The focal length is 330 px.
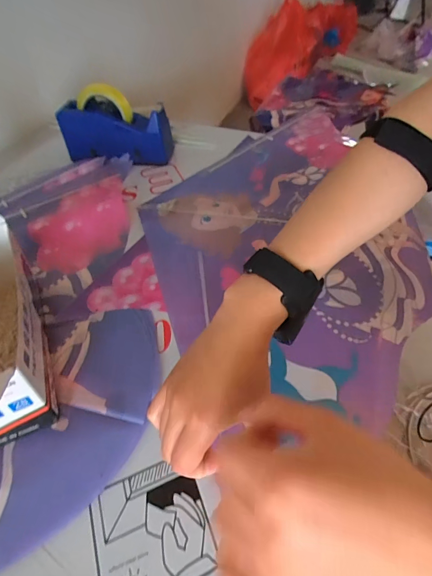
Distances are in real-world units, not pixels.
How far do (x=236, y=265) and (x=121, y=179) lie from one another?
1.057ft

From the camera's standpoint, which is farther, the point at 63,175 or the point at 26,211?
the point at 63,175

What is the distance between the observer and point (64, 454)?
0.31m

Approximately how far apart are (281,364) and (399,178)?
0.21 meters

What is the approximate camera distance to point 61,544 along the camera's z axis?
0.27 meters

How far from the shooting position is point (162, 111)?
2.080 feet

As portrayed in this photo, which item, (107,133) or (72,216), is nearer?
(72,216)

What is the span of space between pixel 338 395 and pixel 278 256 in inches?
6.92

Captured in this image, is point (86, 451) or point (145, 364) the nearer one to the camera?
point (86, 451)

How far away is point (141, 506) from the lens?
11.19 inches

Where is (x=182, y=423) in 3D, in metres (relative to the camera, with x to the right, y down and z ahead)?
(-0.025, 0.098, 0.237)

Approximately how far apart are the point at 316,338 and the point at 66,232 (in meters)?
0.40

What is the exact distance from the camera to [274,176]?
605mm

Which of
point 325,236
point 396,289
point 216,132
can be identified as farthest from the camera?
point 216,132

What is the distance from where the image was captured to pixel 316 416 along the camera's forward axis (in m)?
0.19

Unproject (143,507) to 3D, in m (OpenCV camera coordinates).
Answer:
(-0.062, 0.190, 0.284)

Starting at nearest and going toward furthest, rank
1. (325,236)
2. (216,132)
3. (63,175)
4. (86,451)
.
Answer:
(325,236) → (86,451) → (63,175) → (216,132)

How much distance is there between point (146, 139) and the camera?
63.4 cm

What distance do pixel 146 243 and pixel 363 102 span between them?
77.7cm

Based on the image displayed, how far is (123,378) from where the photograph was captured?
0.36m

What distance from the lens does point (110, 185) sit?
2.070ft

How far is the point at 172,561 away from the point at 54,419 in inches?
6.55

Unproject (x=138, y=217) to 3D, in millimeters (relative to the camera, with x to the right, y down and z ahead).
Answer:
(-129, -116, 542)
